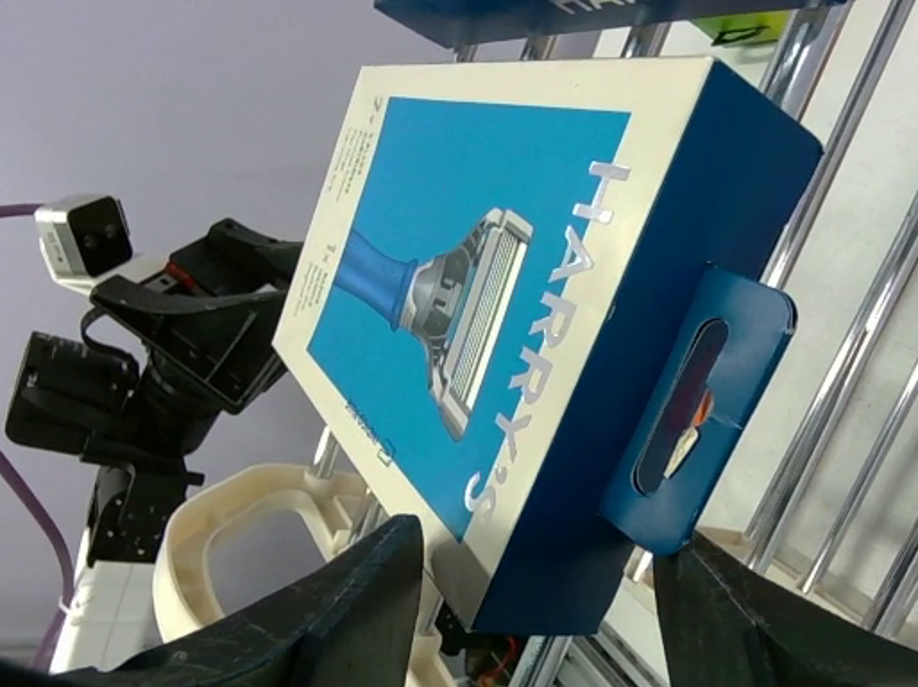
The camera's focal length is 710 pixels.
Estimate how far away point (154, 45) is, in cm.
64.3
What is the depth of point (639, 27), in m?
0.18
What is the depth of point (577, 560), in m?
0.14
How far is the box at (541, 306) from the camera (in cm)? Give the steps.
Physical size ≈ 11.1 cm
Edge pixels: (449, 600), (619, 60)
Size in pixels = √((619 - 449)² + (600 - 60)²) = 566 px
Depth = focal length × physical size / size in pixels = 710 × 11.1 / 566 = 13.9 cm
